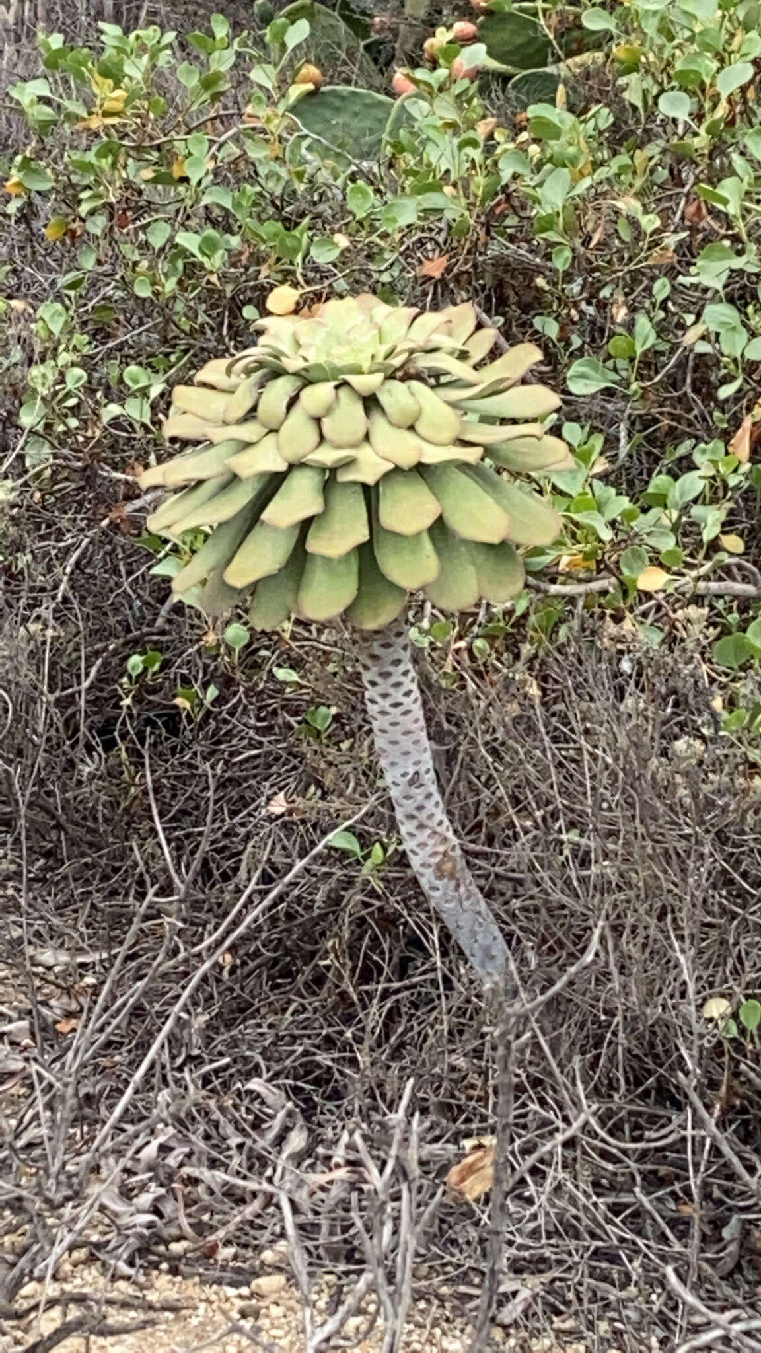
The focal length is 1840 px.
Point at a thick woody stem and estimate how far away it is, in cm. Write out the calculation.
Position in the image: (424, 799)
Edge pixels: (370, 633), (486, 985)
Apparent size = √((486 - 370)² + (985 - 633)²) = 371 px
Physical size ≈ 30.0 cm
Distance from the camera = focal length × physical size / apparent size = 1840 × 30.0 / 371 = 148.8 cm
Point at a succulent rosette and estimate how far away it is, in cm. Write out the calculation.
Position in the image: (361, 466)
Edge pixels: (149, 518), (555, 437)
Apparent size = √((555 - 149)² + (518 - 437)²) = 414 px
Physical size ≈ 30.4 cm
Distance from the camera = focal length × physical size / apparent size = 1840 × 30.4 / 414 = 135.1 cm
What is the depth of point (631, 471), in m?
1.950
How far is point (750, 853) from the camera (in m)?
1.571
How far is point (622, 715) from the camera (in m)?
1.548
